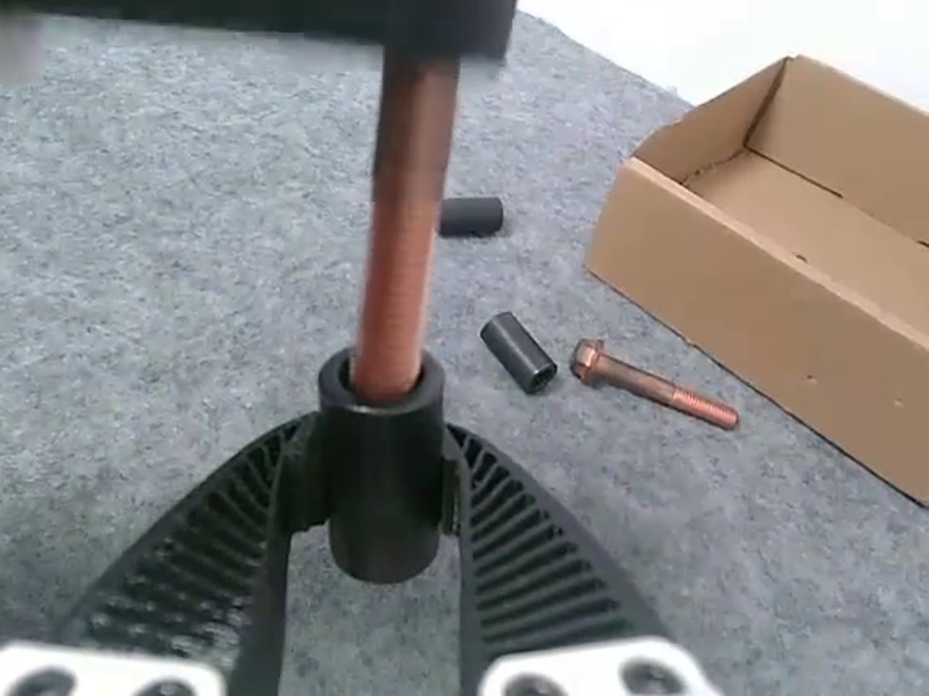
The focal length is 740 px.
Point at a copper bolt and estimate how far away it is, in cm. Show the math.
Pixel: (594, 366)
Opposite edges: (573, 352), (723, 428)
Size in pixels = √((723 − 573)² + (428 − 352)²) = 168 px
Real size ≈ 7.0 cm
Distance from the camera = focal length × real size ÷ size in pixels = 740 × 7.0 ÷ 168 = 30.8 cm
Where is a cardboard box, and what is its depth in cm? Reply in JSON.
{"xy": [804, 200], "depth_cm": 43.7}
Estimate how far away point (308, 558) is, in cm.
25.6
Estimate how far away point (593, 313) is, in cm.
35.2
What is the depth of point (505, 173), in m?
0.415
